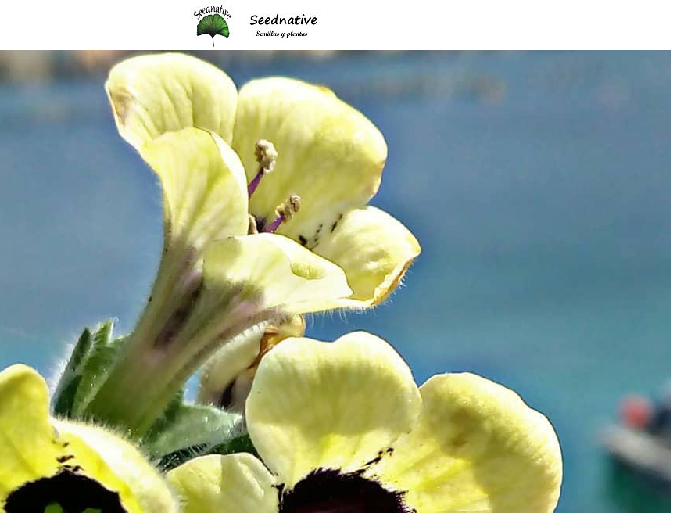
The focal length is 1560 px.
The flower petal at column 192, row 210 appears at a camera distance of 5 in.
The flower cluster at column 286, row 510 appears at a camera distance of 5 in.
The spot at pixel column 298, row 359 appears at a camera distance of 4 in.
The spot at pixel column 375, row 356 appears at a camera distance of 4 in.
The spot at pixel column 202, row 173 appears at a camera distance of 5 in.
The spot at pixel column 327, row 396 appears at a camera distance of 4 in.
